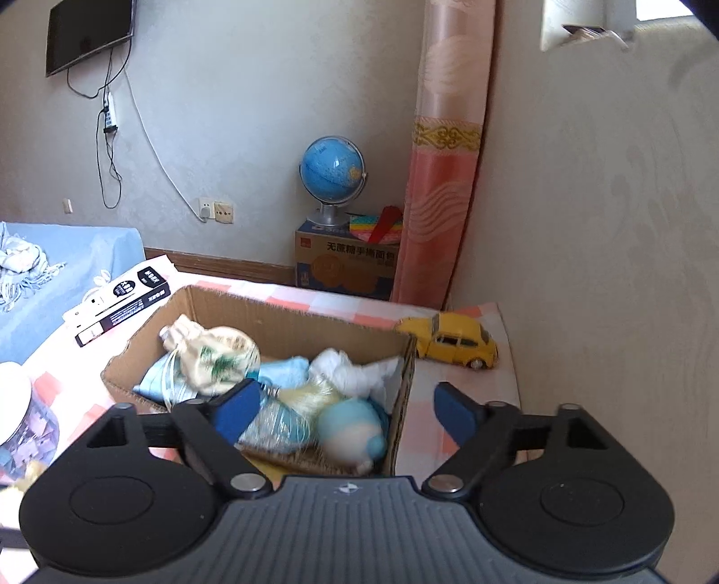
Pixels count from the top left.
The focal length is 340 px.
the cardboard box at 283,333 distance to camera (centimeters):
30.3
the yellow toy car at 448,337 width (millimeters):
52
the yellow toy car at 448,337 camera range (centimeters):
33.5
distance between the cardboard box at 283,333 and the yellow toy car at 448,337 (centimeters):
16.6
